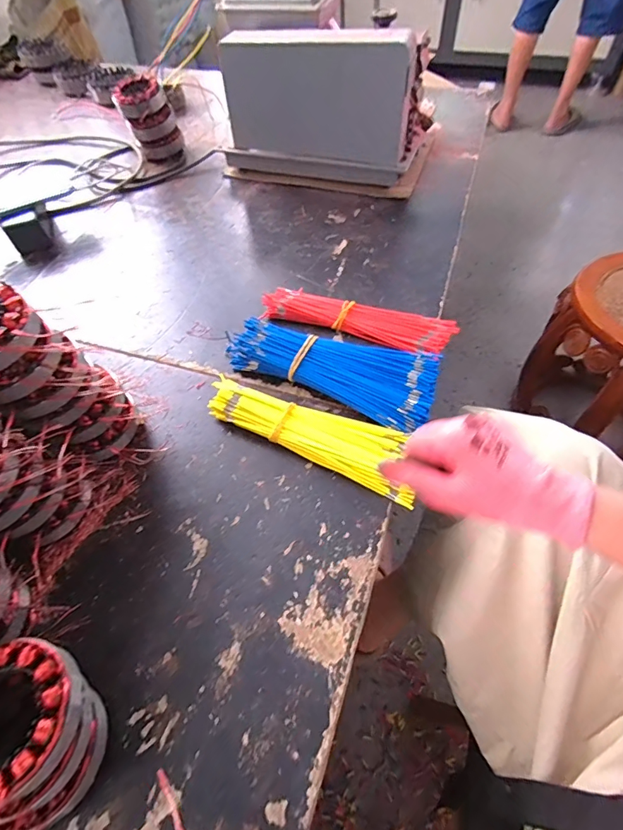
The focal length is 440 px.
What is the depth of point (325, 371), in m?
0.498
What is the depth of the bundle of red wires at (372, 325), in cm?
56.6
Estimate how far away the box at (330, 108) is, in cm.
71.8
